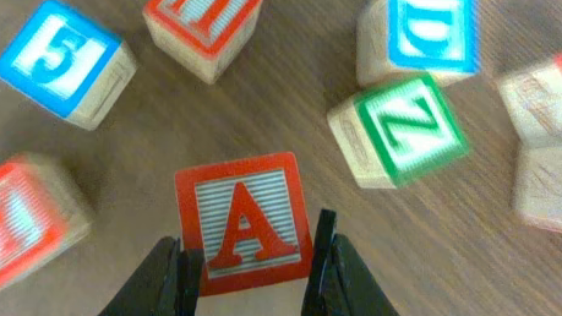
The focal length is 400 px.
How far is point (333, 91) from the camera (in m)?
0.16
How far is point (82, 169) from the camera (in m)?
0.15
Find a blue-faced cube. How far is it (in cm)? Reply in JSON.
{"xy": [418, 20], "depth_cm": 13.6}
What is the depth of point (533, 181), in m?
0.15
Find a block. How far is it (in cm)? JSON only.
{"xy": [66, 63], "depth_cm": 12.8}
